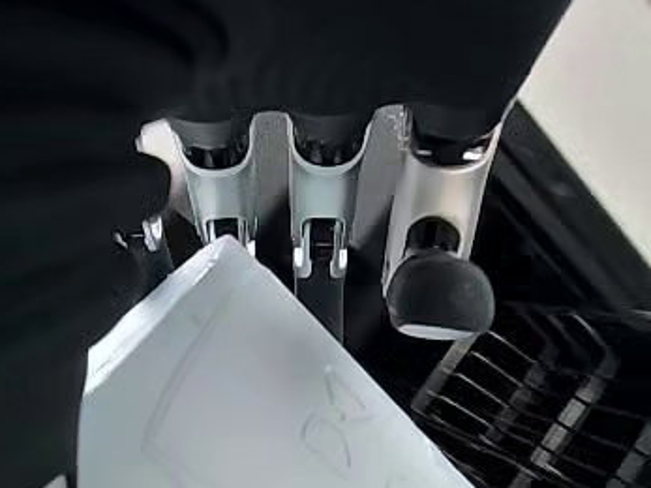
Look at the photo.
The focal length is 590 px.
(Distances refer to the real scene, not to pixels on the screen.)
Prompt: The spot at (441, 211) to the spot at (316, 51), how far? No need to be exact.
Response: Around 7 cm.

Prompt: How far is the spot at (287, 6) to the spot at (633, 329)? No need to be exact.
Response: Around 37 cm.

Prompt: Which one is closer to the lens, the spot at (441, 211) or the spot at (633, 329), in this image?
Response: The spot at (441, 211).

Prompt: distance camera the spot at (316, 51)
No need to be exact.
Response: Around 8 cm.

Prompt: Quick check: how far is the spot at (34, 485) from the spot at (212, 0)? No need to be exact.
Response: Around 6 cm.

Prompt: How far from the camera would you say the spot at (241, 68) is? No need to be exact.
Response: Around 8 cm.

